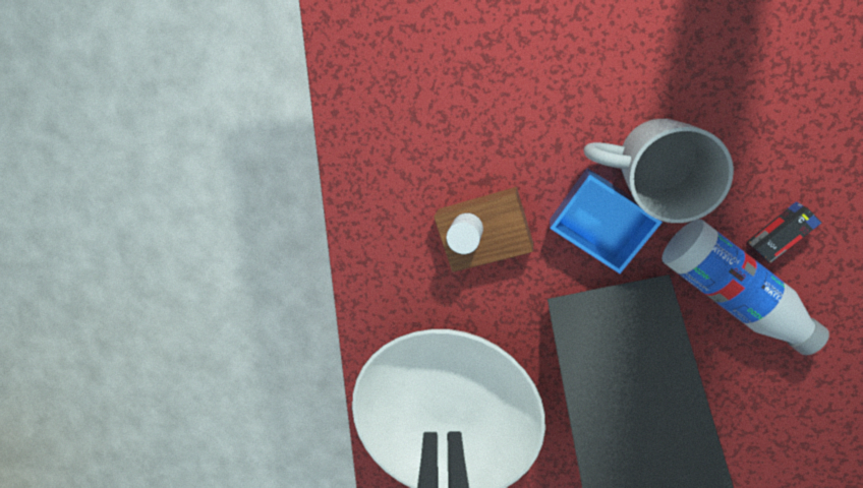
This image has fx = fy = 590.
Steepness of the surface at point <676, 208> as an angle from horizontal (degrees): 89
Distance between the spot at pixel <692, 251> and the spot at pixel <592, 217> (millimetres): 90
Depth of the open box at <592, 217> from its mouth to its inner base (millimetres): 30
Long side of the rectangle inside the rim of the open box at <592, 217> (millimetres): 67
